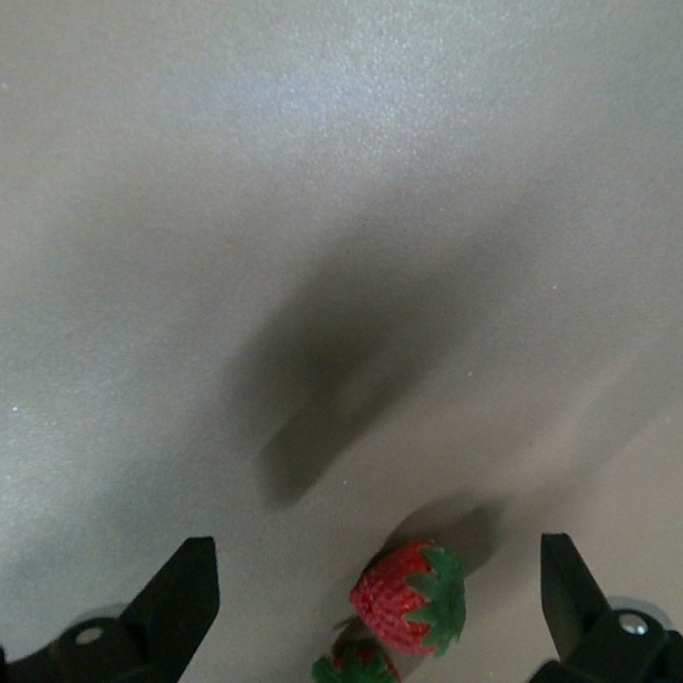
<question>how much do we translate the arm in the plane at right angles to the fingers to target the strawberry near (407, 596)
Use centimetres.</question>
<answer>right 0.8, down 1.3</answer>
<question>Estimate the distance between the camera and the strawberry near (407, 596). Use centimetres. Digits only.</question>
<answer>16.0</answer>
